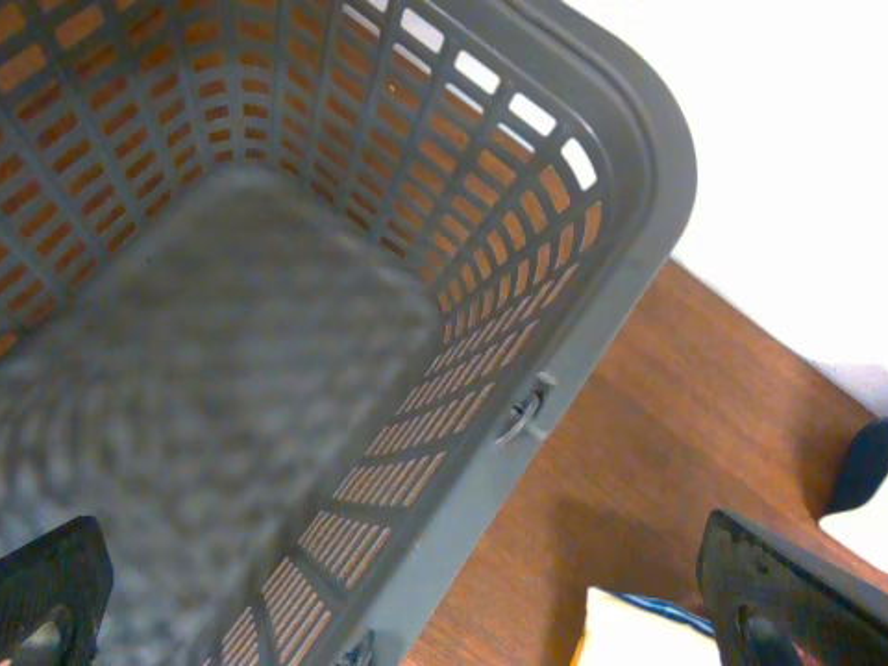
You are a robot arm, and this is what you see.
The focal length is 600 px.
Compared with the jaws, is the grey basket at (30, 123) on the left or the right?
left
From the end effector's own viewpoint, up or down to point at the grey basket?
up
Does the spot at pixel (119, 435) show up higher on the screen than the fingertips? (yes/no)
yes
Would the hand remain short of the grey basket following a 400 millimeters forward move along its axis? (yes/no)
no
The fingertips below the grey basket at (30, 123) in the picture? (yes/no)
yes
